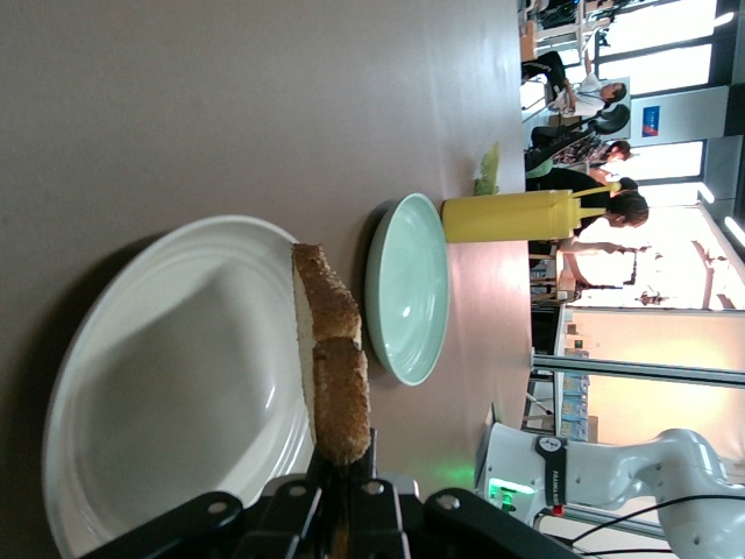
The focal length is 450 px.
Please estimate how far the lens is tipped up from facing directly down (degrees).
64°
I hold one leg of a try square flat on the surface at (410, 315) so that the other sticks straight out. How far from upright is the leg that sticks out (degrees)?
4°
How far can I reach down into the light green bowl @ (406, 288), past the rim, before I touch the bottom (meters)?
0.022 m
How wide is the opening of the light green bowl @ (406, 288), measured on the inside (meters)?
0.191 m
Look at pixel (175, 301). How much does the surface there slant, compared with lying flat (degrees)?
3°
